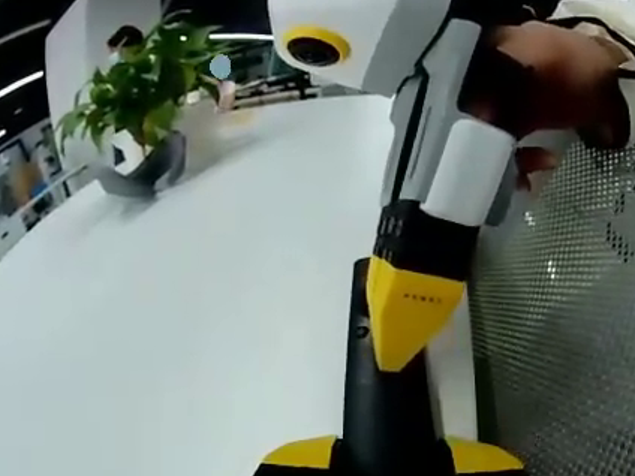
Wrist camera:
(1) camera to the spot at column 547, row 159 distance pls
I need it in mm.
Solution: 112mm
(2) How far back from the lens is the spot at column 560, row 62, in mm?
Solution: 81mm
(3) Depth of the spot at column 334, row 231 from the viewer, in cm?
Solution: 27cm
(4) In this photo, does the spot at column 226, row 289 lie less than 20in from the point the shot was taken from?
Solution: yes
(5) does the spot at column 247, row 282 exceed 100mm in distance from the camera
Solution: yes
